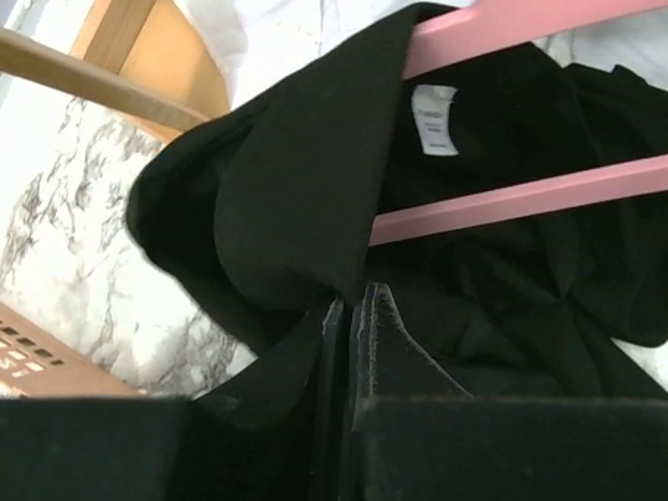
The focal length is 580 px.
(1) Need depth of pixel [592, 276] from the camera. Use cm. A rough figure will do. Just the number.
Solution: 39
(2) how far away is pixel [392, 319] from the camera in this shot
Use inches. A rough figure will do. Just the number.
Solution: 5
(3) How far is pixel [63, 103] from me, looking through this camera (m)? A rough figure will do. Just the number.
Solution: 0.56
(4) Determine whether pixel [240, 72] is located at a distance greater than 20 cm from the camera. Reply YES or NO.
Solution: YES
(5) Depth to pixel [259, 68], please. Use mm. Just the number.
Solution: 475
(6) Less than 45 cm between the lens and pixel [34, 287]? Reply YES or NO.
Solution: NO
